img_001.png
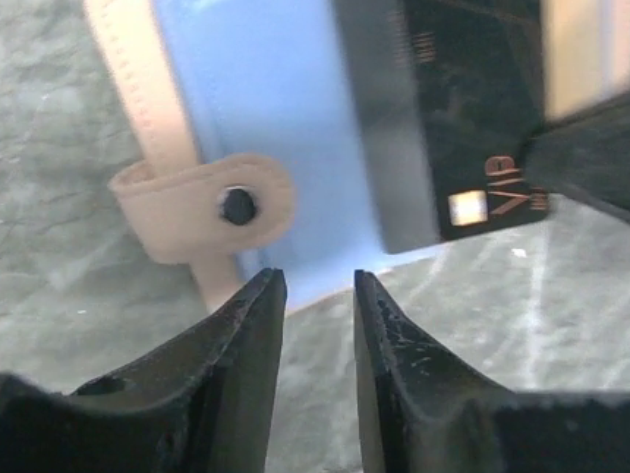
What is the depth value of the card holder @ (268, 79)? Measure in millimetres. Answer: 143 mm
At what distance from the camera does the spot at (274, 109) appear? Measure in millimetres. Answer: 147 mm
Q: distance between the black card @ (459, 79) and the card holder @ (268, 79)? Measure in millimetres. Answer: 54 mm
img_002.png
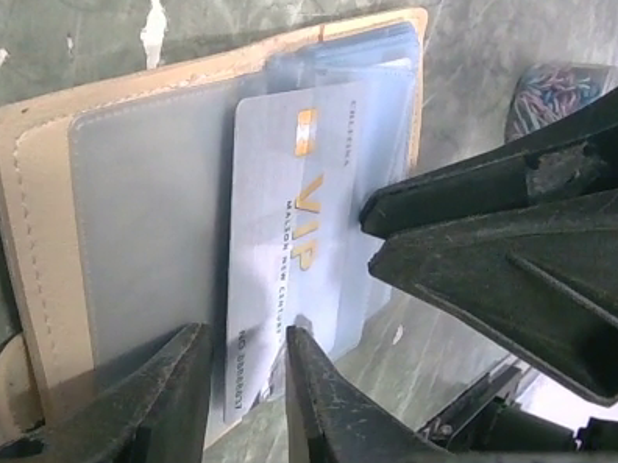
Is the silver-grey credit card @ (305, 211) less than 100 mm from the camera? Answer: No
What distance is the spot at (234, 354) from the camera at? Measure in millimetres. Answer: 153 mm
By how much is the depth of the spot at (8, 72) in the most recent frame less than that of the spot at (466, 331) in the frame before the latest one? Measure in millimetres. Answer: 121 mm
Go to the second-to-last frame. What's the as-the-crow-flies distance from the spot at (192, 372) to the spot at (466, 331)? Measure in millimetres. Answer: 158 mm
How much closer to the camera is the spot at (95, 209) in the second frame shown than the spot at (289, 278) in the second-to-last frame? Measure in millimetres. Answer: 62 mm
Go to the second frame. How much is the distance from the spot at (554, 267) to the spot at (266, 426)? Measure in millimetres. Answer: 101 mm
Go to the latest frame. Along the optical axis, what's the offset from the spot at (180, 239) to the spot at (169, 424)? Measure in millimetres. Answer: -40 mm
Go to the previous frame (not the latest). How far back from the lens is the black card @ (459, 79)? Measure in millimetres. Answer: 157 mm
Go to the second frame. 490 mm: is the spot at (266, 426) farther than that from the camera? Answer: No
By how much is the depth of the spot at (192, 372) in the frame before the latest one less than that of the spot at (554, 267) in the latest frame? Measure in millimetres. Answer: 86 mm
